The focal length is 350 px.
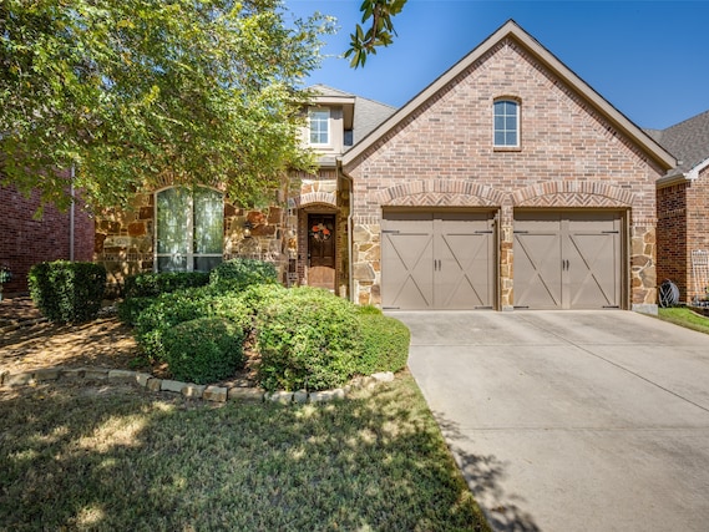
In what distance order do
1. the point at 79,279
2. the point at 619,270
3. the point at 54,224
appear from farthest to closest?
1. the point at 54,224
2. the point at 619,270
3. the point at 79,279

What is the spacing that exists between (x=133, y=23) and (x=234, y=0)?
3.02m

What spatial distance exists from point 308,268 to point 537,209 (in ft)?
22.3

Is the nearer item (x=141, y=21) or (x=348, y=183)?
(x=141, y=21)

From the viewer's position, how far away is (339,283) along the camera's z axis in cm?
1128

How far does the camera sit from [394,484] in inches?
99.1

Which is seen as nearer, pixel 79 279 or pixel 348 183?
pixel 79 279

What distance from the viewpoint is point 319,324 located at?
4144mm

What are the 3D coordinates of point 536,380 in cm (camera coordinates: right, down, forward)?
(234, 148, 455)

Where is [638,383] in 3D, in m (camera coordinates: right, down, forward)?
(3.61, 1.49, 4.49)

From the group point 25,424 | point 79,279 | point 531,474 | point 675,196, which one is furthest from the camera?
point 675,196

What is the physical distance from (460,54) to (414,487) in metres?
9.68

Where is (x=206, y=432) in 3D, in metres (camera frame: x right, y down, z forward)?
(-1.35, 1.52, 3.20)

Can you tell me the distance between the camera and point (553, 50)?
8.85 m

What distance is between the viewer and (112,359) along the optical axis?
514cm

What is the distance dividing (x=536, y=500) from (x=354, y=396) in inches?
80.8

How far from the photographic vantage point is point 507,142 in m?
8.99

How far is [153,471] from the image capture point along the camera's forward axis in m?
2.63

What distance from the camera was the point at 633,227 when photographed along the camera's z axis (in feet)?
28.9

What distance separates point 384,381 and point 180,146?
4.90 m

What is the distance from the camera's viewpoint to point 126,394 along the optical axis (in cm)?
407

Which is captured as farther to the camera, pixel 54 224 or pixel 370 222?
pixel 54 224

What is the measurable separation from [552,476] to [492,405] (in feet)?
3.90
